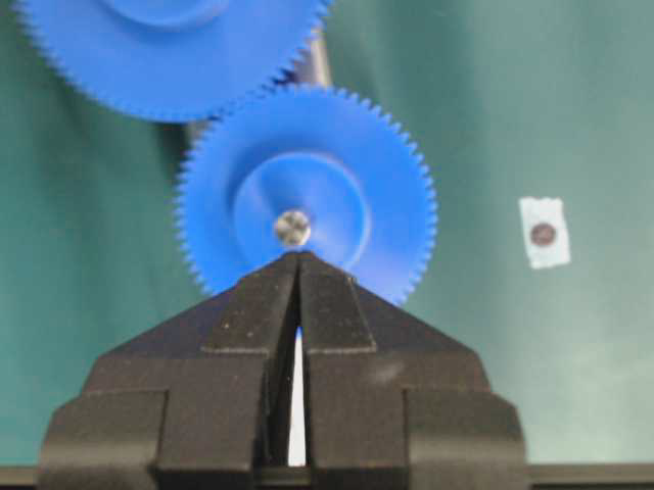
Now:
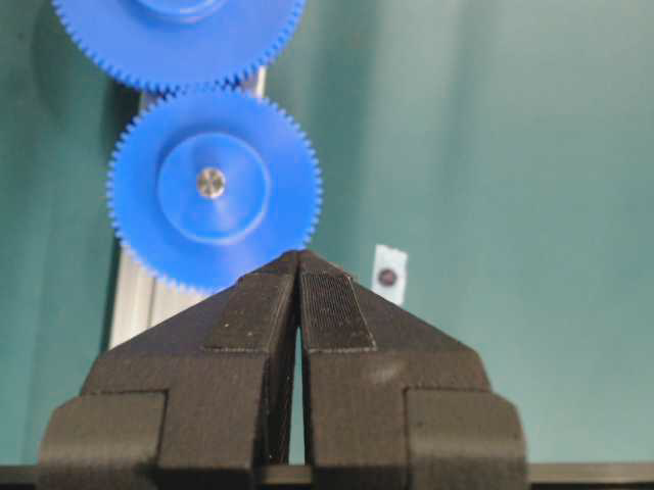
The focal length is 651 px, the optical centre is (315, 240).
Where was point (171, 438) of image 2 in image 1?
on the gripper
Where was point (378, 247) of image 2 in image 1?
[522, 202]
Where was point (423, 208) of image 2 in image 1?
[566, 133]
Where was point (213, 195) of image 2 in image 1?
[301, 242]
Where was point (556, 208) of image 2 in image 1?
out of view
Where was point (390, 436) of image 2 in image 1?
on the gripper
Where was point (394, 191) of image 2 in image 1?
[523, 123]
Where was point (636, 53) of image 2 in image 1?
out of view
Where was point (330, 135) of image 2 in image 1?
[421, 79]
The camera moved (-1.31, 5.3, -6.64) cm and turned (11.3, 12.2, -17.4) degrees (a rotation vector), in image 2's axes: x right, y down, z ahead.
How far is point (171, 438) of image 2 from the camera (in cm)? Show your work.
Same point in image 1: it moves with the camera, so can't triangulate
Depth by eye ≈ 8.3 cm
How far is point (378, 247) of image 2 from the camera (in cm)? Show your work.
Same point in image 1: (522, 202)
Lens distortion: small
Corrected for the turn = (522, 202) rotated by (-11.3, -12.2, 17.4) degrees = (363, 370)
Shift in y = 370 - 247 = 123 px
Pixels from centre = 370 - 240 = 130 px
Depth = (focal length * move down - pixels from centre * move ahead) / shift = (651 * 5.3 - 130 * (-6.64)) / 123 = (3450.3 - (-863.2)) / 123 = 4313.5 / 123 = 35.1 cm
